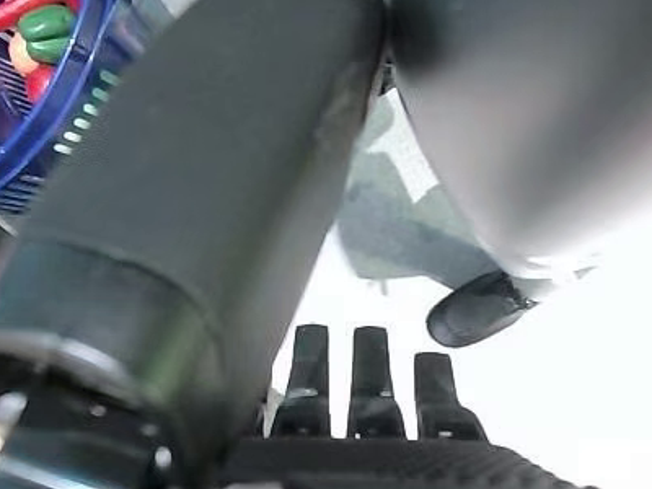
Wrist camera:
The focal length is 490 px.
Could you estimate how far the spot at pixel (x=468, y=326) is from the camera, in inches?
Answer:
Roughly 23.5 in from the viewpoint.
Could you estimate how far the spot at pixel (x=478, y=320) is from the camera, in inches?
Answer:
Roughly 23.3 in from the viewpoint.
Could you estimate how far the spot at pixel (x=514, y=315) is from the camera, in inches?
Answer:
Roughly 23.2 in from the viewpoint.
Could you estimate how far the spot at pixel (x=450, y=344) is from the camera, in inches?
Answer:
Roughly 24.3 in from the viewpoint.
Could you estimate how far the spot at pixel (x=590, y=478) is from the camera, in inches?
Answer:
Roughly 22.1 in from the viewpoint.
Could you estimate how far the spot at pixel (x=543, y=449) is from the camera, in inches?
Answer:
Roughly 22.7 in from the viewpoint.
